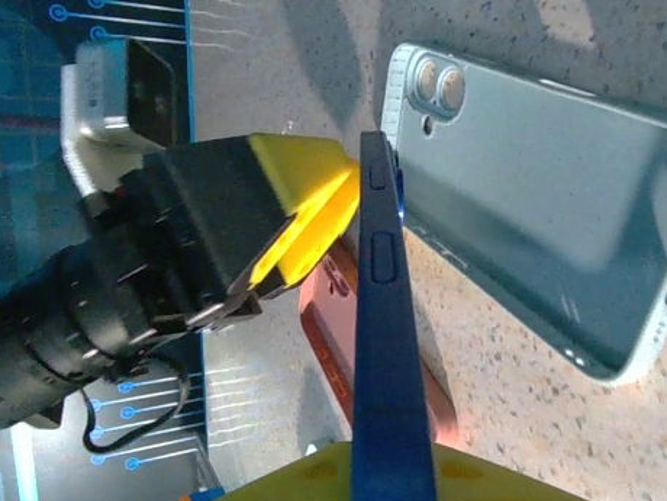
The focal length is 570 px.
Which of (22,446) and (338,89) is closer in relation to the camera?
(338,89)

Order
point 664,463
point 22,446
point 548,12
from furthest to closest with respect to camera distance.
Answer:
point 22,446 → point 548,12 → point 664,463

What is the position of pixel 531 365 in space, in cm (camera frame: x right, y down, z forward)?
(6.8, 4.0, 19.0)

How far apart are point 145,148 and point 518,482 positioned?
0.762 ft

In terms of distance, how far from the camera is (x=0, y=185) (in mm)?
672

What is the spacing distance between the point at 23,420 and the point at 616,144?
27.6 cm

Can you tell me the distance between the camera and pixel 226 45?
522mm

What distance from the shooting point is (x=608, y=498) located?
0.163 meters

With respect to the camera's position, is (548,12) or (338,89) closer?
(548,12)

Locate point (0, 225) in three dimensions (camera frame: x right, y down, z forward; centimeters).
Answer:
(-37.6, -2.8, 67.8)

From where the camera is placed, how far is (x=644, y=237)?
14.6 cm

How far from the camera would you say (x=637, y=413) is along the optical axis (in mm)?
152

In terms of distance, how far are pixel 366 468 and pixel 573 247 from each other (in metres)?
0.133

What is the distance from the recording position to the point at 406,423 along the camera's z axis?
0.064 m

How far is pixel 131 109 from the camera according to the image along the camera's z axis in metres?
0.244

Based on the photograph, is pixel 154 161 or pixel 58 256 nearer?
pixel 154 161

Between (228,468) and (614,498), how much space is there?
0.553 meters

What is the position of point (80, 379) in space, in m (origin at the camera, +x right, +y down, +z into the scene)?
(-0.109, 0.056, 0.255)

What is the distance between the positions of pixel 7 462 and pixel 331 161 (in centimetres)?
69.0

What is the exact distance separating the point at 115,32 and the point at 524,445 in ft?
2.212

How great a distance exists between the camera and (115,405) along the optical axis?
2.498ft

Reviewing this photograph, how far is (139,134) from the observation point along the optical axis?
24.8cm

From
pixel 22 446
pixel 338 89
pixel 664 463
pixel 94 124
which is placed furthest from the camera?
pixel 22 446
